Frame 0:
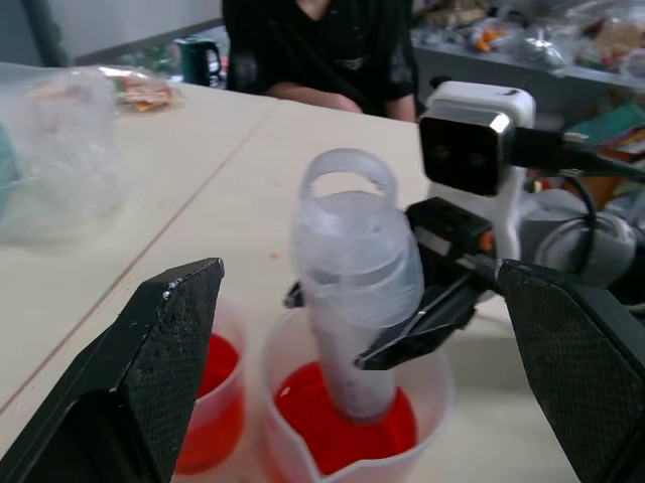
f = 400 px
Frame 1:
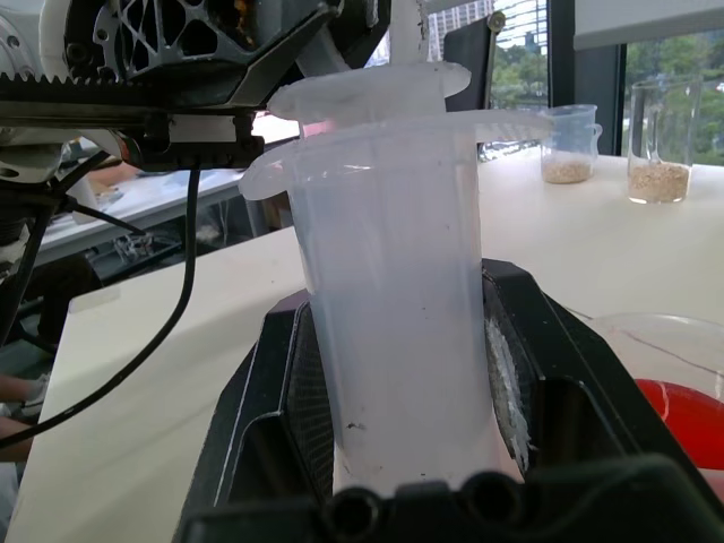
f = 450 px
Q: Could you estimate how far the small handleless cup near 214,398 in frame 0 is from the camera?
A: 0.191 metres
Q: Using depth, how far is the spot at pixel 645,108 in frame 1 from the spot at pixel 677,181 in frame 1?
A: 0.087 metres
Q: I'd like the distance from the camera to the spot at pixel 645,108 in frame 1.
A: 0.471 metres
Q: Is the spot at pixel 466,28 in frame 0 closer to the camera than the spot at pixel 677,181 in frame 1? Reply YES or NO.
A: NO
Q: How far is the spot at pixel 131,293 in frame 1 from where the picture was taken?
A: 0.548 metres
